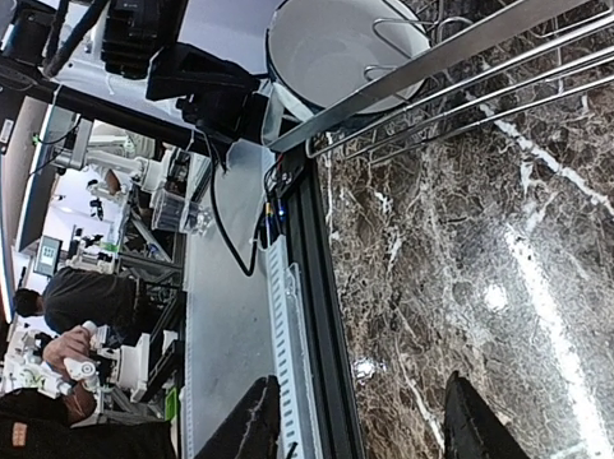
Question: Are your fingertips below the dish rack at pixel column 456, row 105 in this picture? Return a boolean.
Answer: true

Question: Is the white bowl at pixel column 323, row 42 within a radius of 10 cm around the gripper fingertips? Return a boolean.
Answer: false

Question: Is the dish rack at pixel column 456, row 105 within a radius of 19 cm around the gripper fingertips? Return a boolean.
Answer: false

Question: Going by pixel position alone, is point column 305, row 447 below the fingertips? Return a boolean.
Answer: true

